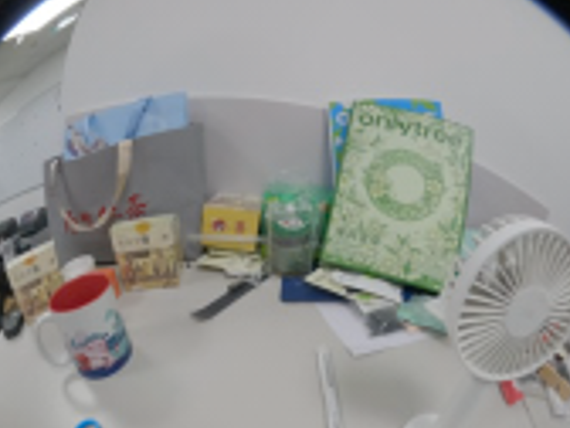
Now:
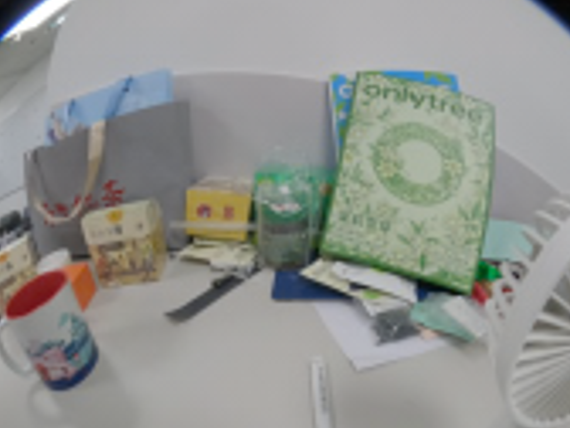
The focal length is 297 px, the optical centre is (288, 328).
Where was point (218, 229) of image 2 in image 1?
[231, 241]
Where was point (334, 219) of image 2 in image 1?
[332, 233]
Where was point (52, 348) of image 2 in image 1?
[97, 339]
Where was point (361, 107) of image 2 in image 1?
[356, 135]
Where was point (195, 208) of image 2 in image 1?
[211, 222]
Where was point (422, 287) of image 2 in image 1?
[407, 290]
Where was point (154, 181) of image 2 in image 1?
[174, 197]
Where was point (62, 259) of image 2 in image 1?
[86, 265]
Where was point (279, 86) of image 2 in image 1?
[284, 112]
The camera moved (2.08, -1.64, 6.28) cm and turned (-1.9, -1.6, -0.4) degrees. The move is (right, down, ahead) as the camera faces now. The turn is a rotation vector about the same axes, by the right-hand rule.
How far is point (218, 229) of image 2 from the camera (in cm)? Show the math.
Same point in image 1: (231, 241)
Lens distortion: too large to triangulate
Depth ≈ 39.9 cm
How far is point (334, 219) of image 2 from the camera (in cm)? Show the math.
Same point in image 1: (332, 233)
Lens distortion: too large to triangulate
Depth ≈ 35.5 cm
